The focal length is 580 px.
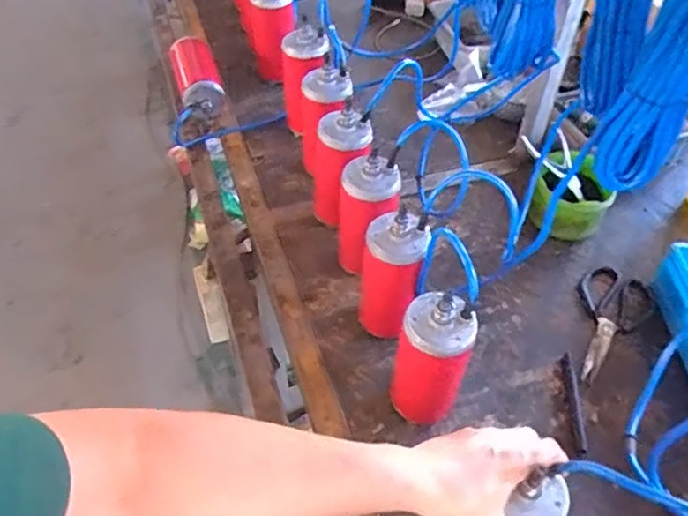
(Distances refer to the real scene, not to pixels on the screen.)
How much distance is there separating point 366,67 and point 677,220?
574mm

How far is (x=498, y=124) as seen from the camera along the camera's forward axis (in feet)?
3.549

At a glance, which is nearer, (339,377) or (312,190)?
(339,377)

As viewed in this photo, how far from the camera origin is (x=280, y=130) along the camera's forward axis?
1.017 m

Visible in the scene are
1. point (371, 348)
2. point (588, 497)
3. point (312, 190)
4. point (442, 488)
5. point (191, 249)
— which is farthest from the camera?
point (191, 249)

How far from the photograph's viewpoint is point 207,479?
389 mm

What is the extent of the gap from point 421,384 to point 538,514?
205 millimetres

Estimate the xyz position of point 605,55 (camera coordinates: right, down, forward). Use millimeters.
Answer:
(238, -184, 519)

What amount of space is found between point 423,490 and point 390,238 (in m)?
0.283

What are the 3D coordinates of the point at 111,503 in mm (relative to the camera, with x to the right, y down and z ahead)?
(-139, 147, 361)

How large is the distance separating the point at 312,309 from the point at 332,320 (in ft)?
0.109

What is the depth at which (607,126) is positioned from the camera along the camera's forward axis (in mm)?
478

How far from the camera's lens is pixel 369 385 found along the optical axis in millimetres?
735

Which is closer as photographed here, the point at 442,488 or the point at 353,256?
the point at 442,488

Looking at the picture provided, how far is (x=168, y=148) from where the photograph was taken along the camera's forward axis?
2.002m

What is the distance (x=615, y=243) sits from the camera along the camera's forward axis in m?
0.889

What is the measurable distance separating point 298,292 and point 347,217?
0.125m

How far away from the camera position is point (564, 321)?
792mm

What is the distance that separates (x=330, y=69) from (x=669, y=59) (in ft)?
1.718

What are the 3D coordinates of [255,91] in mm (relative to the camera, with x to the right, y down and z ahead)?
(-164, -309, 1082)

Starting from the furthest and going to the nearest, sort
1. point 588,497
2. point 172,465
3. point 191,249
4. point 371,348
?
point 191,249
point 371,348
point 588,497
point 172,465

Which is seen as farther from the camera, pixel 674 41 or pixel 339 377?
pixel 339 377

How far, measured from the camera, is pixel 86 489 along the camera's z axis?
354mm
